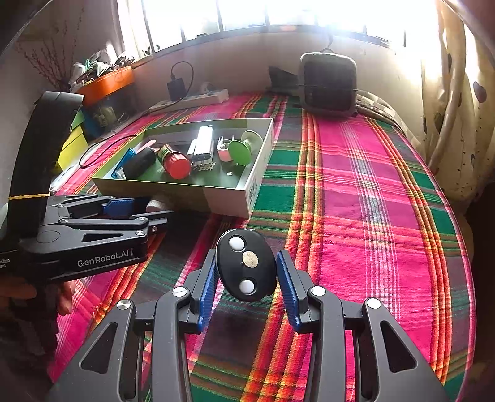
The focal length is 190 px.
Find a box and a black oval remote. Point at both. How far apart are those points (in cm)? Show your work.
Box: at (227, 190), depth ≈ 15.3 cm
Black oval remote: at (246, 265), depth ≈ 10.8 cm
Difference in the image plane ≈ 5.0 cm
Depth difference = 15.3 - 10.8 = 4.5 cm
Total distance = √(difference in the image plane² + depth difference²) = √(5.0² + 4.5²) = 6.7 cm
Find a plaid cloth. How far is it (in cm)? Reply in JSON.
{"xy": [359, 214], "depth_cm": 15.9}
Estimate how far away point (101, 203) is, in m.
0.147
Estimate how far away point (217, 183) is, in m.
0.213
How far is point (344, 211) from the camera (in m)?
0.164
